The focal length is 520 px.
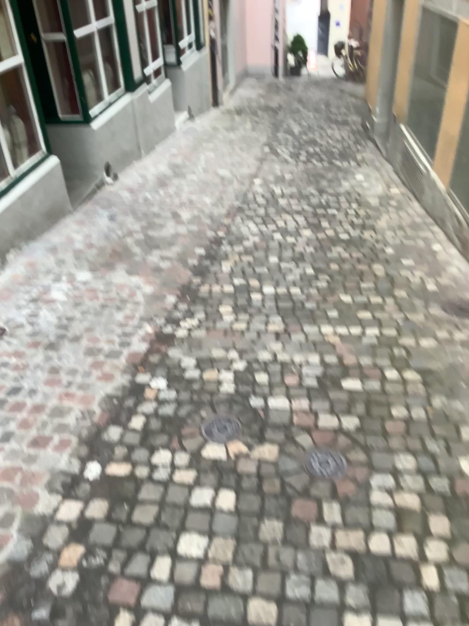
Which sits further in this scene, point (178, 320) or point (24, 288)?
point (24, 288)

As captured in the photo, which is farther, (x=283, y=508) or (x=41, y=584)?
(x=283, y=508)

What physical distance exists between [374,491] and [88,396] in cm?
139

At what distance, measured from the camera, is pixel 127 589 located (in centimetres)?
173

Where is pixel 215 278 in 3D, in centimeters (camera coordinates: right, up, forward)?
(-13, 20, 370)

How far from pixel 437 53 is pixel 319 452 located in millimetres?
3937

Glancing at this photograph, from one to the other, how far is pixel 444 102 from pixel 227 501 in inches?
150

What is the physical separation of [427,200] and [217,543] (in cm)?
390

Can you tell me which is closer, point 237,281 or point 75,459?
point 75,459

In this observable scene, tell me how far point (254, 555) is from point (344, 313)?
1802 mm

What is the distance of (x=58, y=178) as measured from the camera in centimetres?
462

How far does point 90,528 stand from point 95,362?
1.05 metres

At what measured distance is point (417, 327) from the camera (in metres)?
3.11

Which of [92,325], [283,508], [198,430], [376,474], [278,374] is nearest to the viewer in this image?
[283,508]

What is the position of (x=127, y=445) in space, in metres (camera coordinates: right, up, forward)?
(-0.46, -0.60, 2.26)

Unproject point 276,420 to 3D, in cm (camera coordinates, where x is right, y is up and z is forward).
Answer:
(20, -53, 242)

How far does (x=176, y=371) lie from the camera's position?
2.73 metres

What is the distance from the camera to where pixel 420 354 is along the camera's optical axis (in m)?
2.85

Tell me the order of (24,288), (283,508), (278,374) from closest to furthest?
(283,508), (278,374), (24,288)

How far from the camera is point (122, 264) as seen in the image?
12.9 ft

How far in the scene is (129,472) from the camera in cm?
213

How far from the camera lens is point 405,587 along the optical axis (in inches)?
66.0

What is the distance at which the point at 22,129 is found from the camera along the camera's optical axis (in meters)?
4.27
